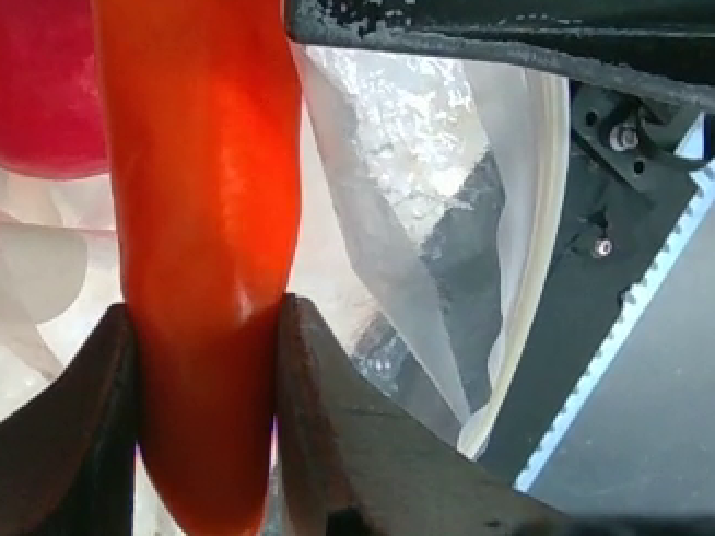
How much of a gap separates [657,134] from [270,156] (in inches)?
14.48

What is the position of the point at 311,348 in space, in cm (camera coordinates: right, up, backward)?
(-0.6, -1.0, -12.4)

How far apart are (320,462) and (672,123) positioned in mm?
419

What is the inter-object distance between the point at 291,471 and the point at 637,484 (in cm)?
45.3

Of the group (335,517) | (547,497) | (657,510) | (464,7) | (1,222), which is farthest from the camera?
(547,497)

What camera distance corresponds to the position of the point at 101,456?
89 millimetres

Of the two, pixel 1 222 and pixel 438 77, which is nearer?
pixel 438 77

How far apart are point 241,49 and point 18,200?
22.0cm

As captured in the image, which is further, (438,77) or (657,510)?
(438,77)

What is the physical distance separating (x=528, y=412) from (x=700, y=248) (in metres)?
0.128

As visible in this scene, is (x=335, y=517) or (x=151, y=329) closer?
(x=335, y=517)

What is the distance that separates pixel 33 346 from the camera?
344 millimetres

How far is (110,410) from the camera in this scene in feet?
0.327

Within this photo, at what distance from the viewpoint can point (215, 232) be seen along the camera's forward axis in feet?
0.439

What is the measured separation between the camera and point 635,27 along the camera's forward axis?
0.117 m

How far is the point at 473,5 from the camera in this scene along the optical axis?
0.113m

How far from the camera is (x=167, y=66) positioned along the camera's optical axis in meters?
0.132

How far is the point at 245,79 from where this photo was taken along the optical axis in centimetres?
13.5

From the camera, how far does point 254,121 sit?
13.6cm

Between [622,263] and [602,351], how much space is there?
0.045 meters

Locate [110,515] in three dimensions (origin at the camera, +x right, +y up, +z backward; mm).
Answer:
(-25, -25, -96)

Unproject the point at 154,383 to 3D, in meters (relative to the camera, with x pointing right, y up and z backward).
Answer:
(-0.029, -0.017, -0.135)

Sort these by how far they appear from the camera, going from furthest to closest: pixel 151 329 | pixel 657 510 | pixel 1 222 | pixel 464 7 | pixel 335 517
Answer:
pixel 1 222
pixel 151 329
pixel 464 7
pixel 335 517
pixel 657 510
